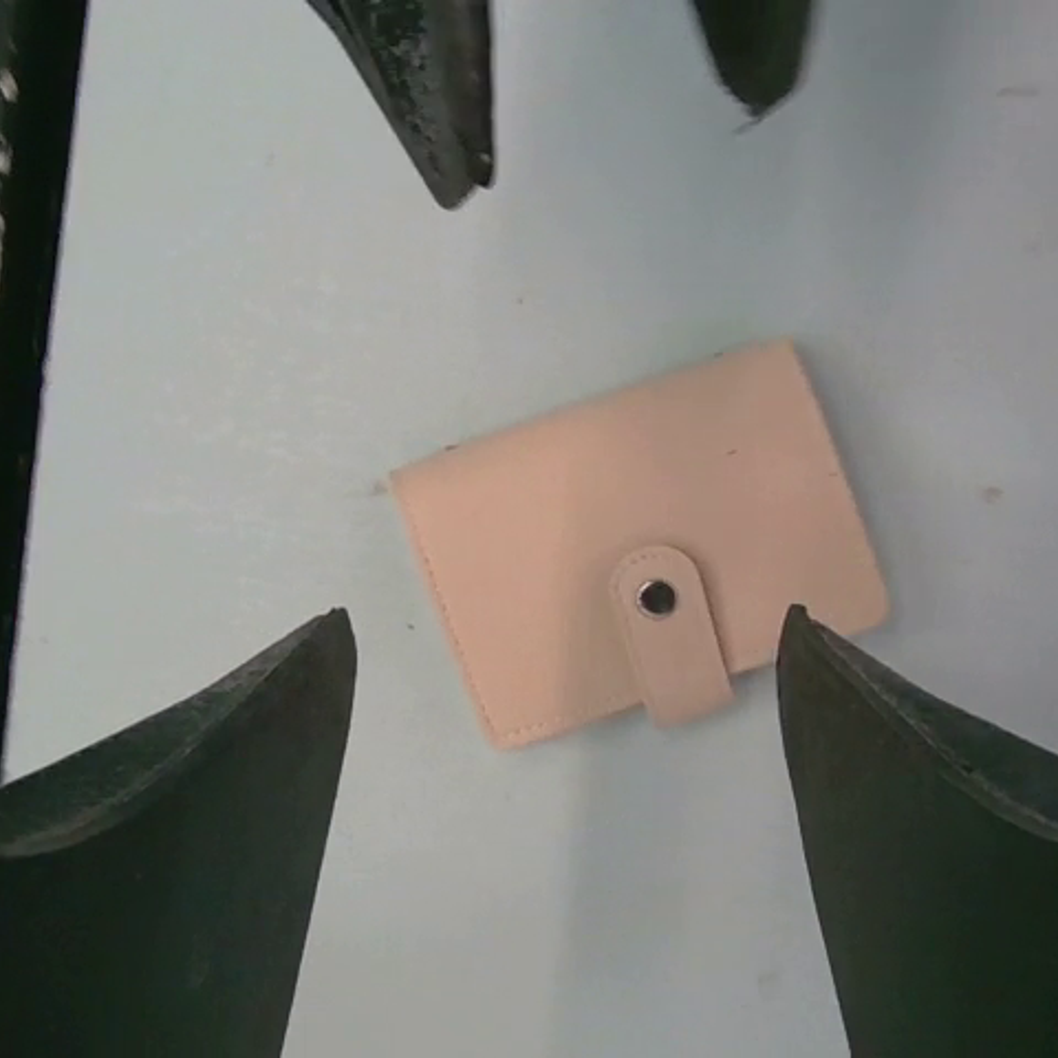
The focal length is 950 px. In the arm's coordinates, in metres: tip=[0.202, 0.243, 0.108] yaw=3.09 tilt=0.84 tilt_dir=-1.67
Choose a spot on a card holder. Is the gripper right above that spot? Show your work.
Card holder: pixel (624, 527)
Going straight down, the gripper lands at: (543, 580)
Offset right in the picture ≈ 0.020 m
Offset up in the picture ≈ 0.013 m
Picture right, in the arm's axes = (cos(yaw), sin(yaw)) = (cos(3.09), sin(3.09)) = (-0.999, 0.052)
Picture up, in the arm's axes = (-sin(yaw), cos(yaw)) = (-0.052, -0.999)
Move = offset right × picture right + offset up × picture up = 0.020 × (-0.999, 0.052) + 0.013 × (-0.052, -0.999) = (-0.021, -0.012) m
New position = tip + move = (0.202, 0.243) + (-0.021, -0.012) = (0.181, 0.231) m
Length of the move = √((-0.021)² + (-0.012)²) = 0.024 m
Lined up (within 0.02 m)? 0.024 ≥ 0.02, so no
